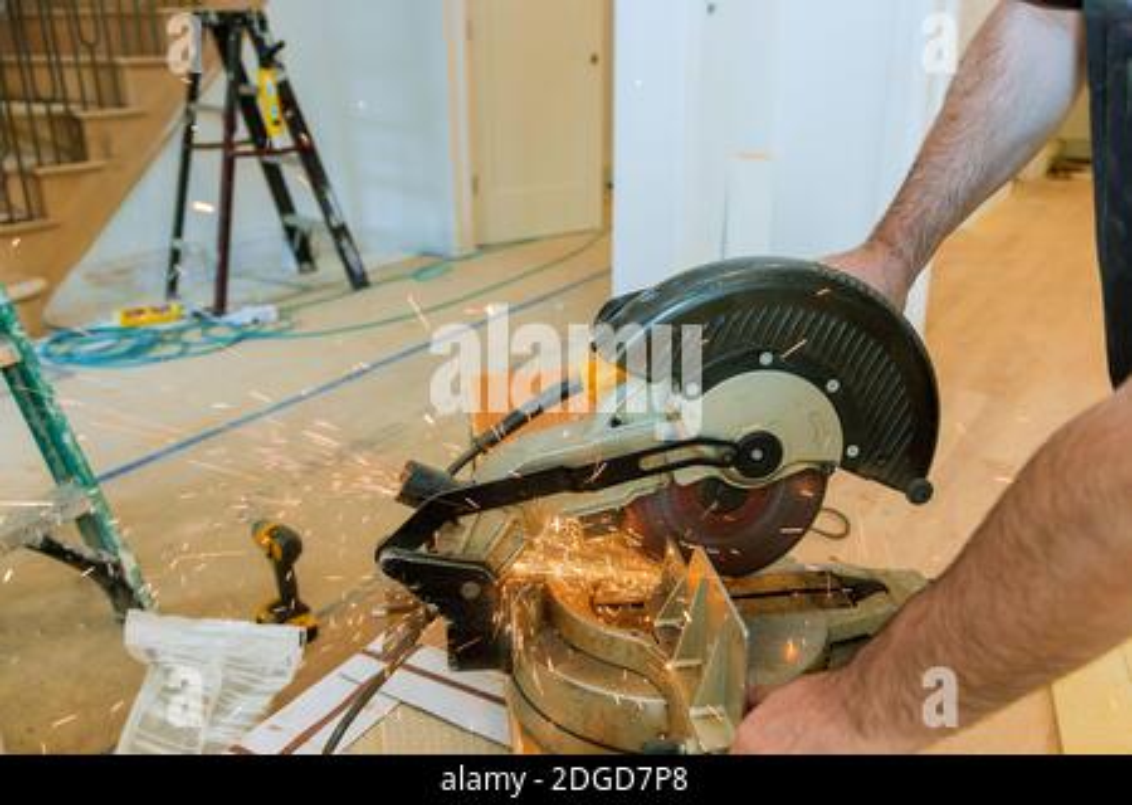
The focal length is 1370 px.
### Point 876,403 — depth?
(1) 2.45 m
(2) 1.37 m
(2) 1.37 m

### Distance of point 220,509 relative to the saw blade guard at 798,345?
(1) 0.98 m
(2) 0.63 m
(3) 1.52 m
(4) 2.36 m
(3) 1.52 m

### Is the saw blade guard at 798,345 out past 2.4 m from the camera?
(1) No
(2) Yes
(1) No

